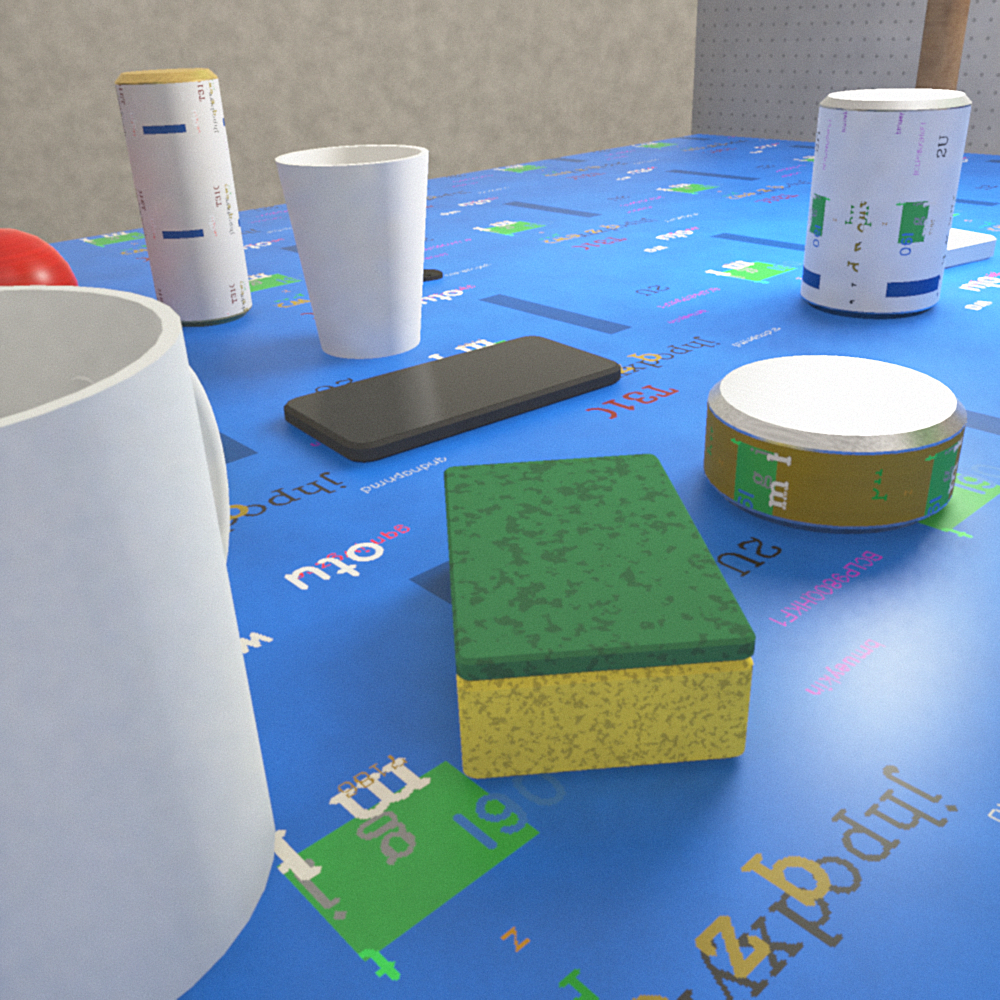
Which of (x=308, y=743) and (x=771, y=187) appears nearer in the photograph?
(x=308, y=743)

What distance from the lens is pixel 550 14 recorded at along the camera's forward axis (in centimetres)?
366.4

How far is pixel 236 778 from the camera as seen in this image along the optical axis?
0.182 meters

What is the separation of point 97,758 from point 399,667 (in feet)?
0.389

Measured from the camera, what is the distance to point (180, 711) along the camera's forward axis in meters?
0.162

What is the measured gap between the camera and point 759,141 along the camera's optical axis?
1211mm

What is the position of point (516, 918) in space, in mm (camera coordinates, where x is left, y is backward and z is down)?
(-3, -189, 81)

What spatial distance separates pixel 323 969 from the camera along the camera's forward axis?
7.09 inches

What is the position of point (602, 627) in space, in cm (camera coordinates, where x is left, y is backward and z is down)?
(-2.3, -21.6, 2.8)

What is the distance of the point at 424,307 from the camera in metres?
0.583

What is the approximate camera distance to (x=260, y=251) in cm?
74.1

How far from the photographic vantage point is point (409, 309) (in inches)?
19.63

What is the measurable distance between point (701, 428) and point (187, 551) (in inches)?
11.02

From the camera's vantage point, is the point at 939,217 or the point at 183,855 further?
the point at 939,217

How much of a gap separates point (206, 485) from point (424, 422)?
0.230 m
